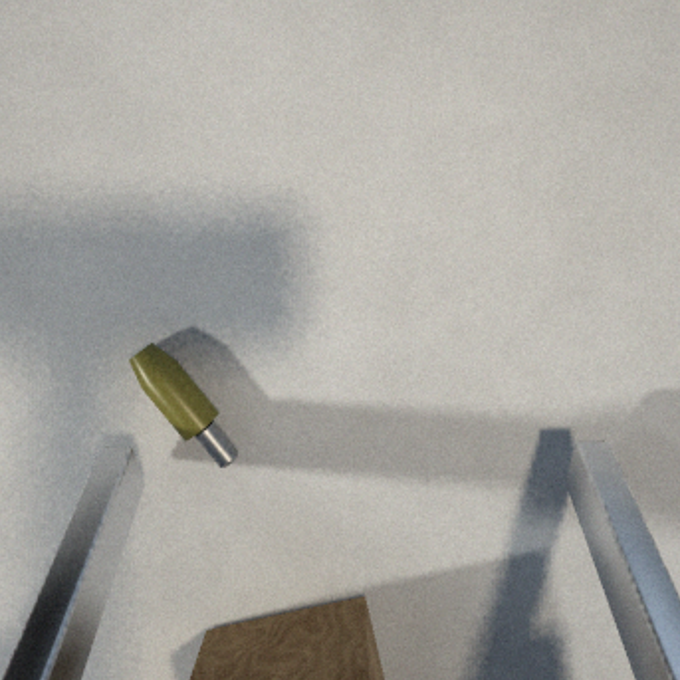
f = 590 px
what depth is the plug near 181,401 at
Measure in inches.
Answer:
~5.5 in
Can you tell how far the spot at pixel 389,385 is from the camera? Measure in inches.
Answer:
~5.8 in
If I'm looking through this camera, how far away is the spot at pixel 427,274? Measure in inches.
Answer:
~5.6 in
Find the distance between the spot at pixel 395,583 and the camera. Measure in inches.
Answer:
~6.2 in
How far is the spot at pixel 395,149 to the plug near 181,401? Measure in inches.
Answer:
~3.0 in
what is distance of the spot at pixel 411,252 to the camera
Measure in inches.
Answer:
~5.6 in
